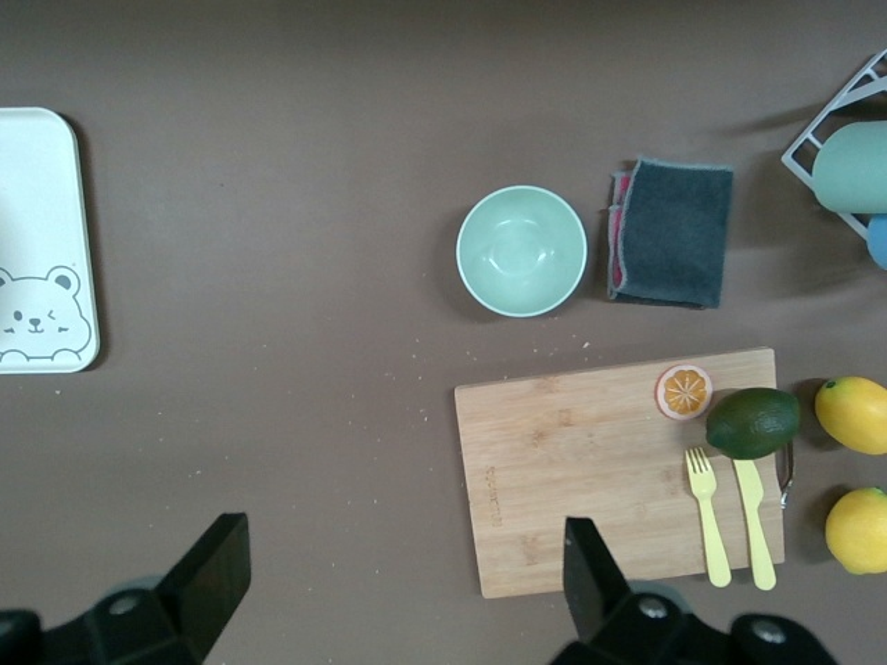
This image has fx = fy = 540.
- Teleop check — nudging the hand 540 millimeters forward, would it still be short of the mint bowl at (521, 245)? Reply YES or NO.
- NO.
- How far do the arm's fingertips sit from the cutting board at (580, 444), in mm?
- ~422 millimeters.
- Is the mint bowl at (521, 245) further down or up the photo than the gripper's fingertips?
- Up.
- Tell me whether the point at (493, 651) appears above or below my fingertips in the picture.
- Below.
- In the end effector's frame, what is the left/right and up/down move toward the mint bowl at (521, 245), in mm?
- 88 millimeters right; 104 millimeters up.
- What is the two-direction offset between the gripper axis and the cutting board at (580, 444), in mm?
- 152 millimeters right; 98 millimeters down.
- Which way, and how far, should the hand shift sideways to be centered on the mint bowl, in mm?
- 88 millimeters right.
